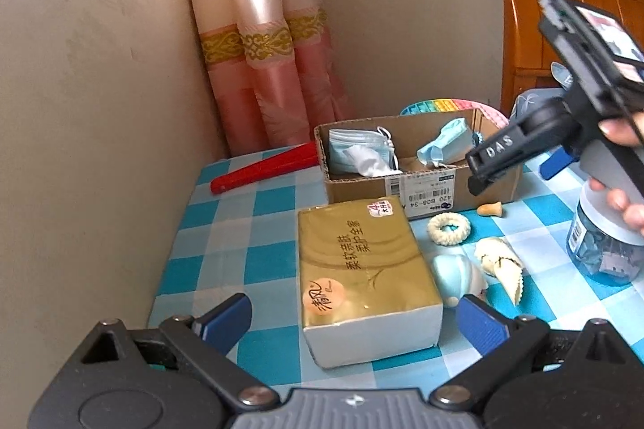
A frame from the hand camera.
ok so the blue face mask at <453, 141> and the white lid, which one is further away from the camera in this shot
the blue face mask

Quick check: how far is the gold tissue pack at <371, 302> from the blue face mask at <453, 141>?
approximately 26.5 cm

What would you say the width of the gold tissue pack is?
approximately 9.3 cm

